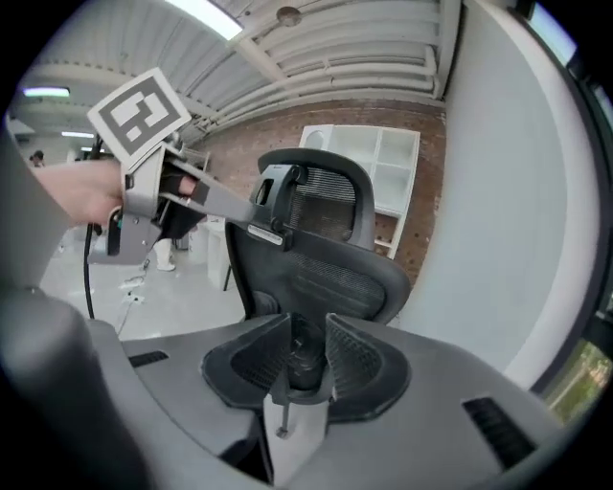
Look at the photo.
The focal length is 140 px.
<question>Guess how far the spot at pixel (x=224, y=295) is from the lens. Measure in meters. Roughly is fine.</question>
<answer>Roughly 1.5 m</answer>
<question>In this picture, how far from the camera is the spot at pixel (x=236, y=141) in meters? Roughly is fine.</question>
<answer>Roughly 2.2 m</answer>
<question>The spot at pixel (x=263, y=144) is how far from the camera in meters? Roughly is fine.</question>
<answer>Roughly 1.9 m</answer>
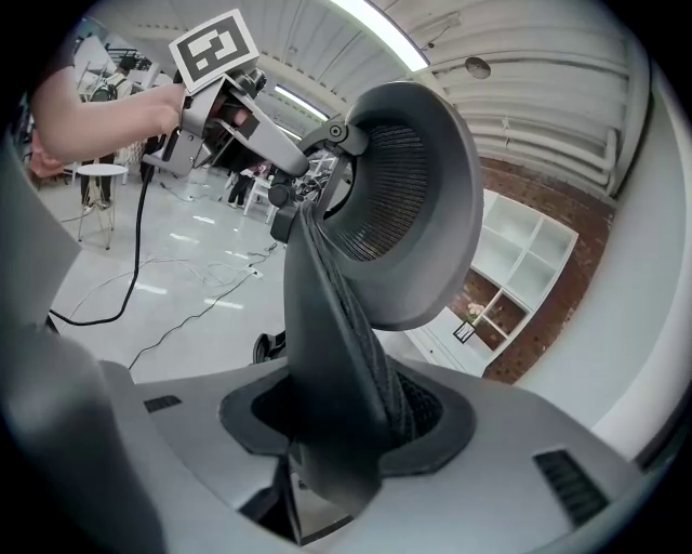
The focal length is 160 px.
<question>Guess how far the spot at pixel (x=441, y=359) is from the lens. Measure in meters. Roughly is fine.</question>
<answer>Roughly 0.8 m</answer>
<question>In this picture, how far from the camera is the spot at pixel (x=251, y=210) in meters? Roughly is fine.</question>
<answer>Roughly 3.4 m</answer>
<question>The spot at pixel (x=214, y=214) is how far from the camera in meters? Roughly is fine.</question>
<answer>Roughly 2.3 m</answer>
